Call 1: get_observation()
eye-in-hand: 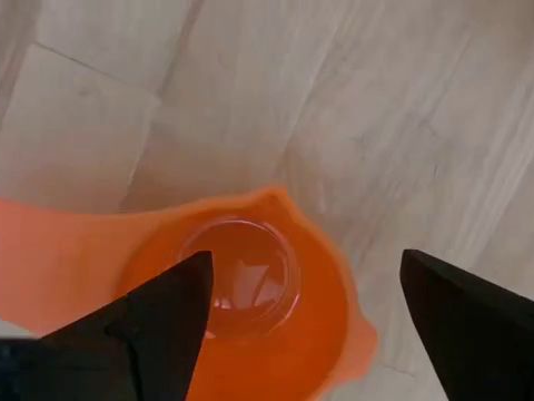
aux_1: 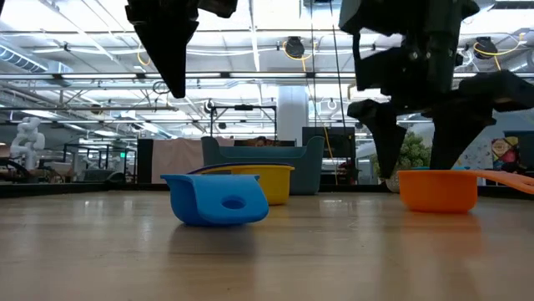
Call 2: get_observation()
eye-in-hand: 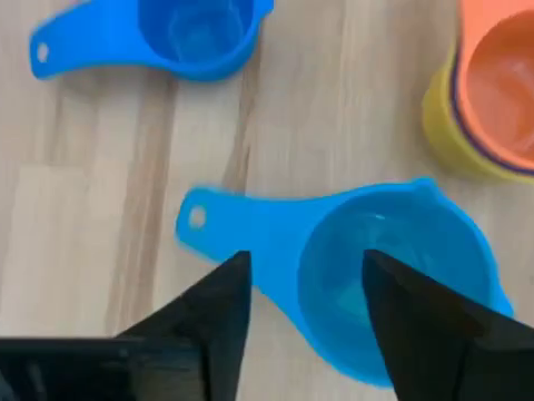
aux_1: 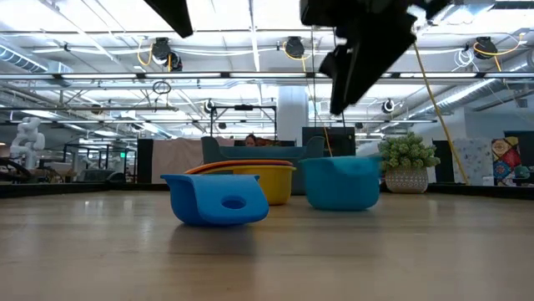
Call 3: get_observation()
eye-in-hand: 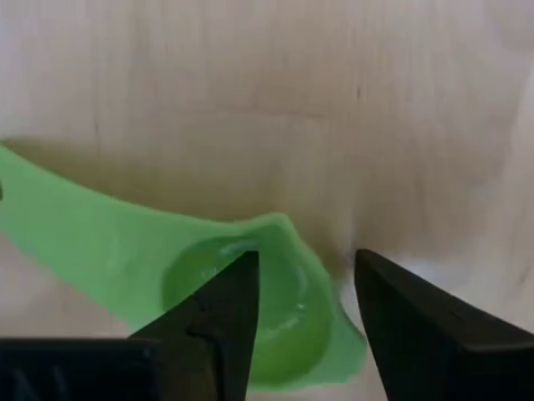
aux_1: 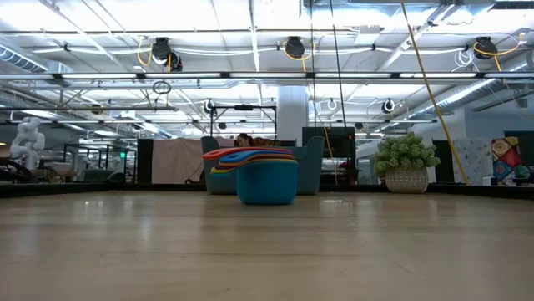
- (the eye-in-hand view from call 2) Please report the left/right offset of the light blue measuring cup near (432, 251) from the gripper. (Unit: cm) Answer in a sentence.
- Laterally, the light blue measuring cup near (432, 251) lies away from the gripper tips by 6.8 centimetres right.
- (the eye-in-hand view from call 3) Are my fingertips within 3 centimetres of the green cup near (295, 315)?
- Yes.
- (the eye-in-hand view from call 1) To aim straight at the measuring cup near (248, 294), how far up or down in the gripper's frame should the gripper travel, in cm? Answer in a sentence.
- The tool-frame vertical offset from the gripper line to the measuring cup near (248, 294) comes out to 2.6 centimetres down.
